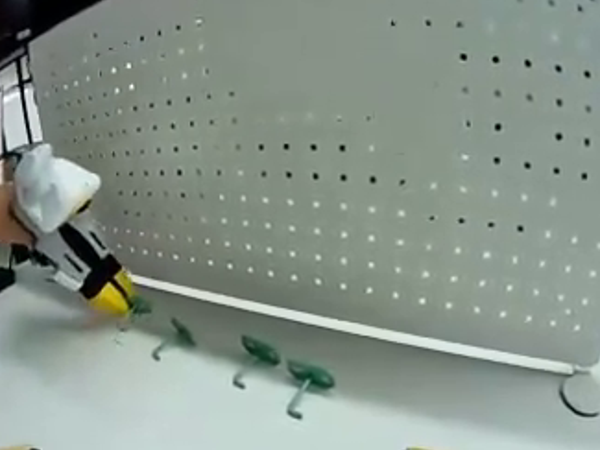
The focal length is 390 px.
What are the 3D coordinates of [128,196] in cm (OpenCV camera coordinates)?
(-20.9, -3.9, 44.9)

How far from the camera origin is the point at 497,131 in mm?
271

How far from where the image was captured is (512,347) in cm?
31.4

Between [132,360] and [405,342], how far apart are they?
0.267 m

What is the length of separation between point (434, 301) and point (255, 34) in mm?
284

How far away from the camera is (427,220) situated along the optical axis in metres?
0.317

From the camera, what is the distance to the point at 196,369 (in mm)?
327

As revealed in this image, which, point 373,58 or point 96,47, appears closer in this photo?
point 373,58

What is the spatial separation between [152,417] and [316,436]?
13.1 cm

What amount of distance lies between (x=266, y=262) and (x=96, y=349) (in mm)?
201

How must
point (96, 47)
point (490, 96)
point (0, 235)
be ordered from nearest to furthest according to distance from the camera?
point (490, 96) < point (0, 235) < point (96, 47)

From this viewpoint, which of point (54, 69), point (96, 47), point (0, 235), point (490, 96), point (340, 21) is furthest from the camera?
point (54, 69)

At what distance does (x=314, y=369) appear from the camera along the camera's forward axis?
307 millimetres

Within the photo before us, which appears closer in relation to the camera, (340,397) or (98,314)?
(340,397)

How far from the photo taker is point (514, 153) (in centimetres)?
27.1

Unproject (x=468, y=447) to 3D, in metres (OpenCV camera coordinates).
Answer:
(0.132, 0.153, 0.234)

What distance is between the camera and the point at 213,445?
243mm

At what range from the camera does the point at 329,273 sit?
372 mm

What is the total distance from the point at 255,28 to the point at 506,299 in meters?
0.319

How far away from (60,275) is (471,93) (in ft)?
1.336

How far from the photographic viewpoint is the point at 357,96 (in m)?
0.308

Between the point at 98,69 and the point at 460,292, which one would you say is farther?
the point at 98,69

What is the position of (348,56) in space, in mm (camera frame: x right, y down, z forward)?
(44, -138, 299)
